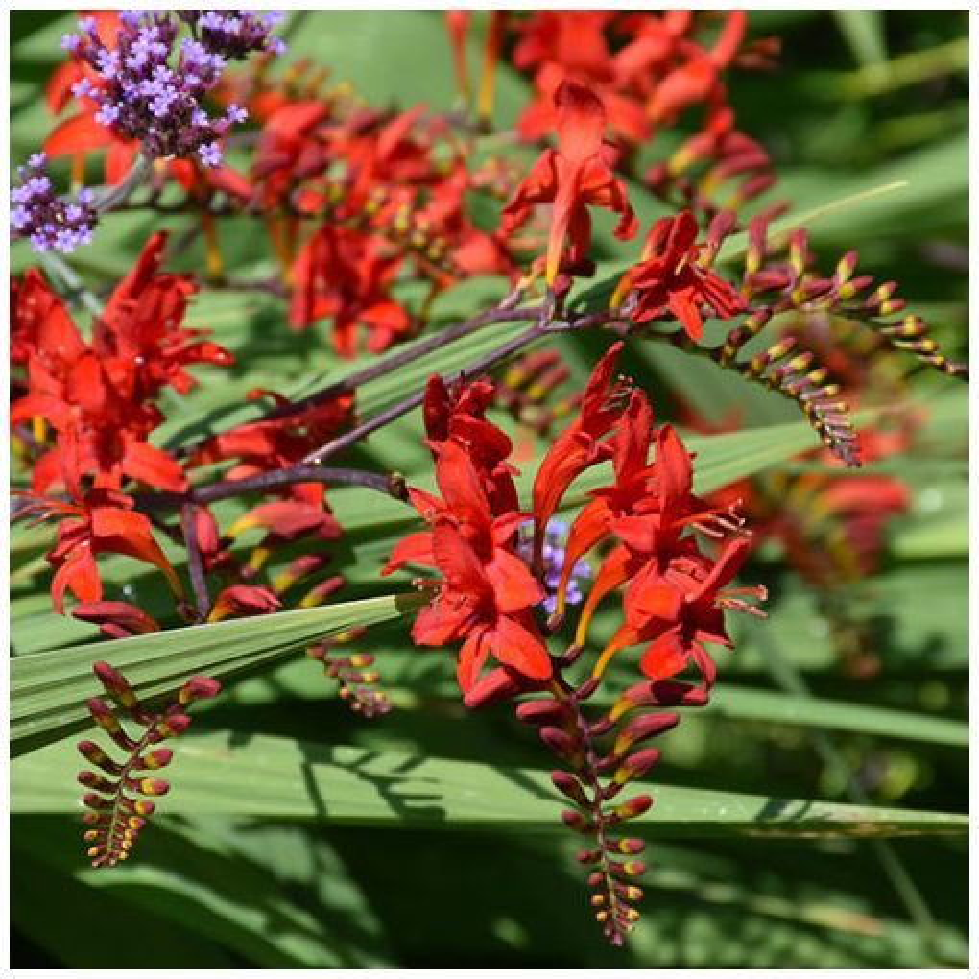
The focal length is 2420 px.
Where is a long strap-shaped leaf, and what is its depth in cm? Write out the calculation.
Position in the image: (440, 793)
Edges: (10, 770), (962, 824)
Apparent size = sqrt((962 - 10)^2 + (824 - 770)^2) = 954 px
Actual size ≈ 24.2 cm
Depth = focal length * actual size / apparent size = 2420 * 24.2 / 954 = 61.4 cm
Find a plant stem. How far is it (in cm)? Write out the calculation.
Position in the image: (404, 358)
Edges: (265, 417), (538, 308)
Apparent size = sqrt((538 - 265)^2 + (417 - 308)^2) = 294 px
Actual size ≈ 6.9 cm
Depth = focal length * actual size / apparent size = 2420 * 6.9 / 294 = 56.8 cm
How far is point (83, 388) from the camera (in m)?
0.586
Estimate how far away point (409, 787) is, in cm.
61.2
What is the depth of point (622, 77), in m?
0.806
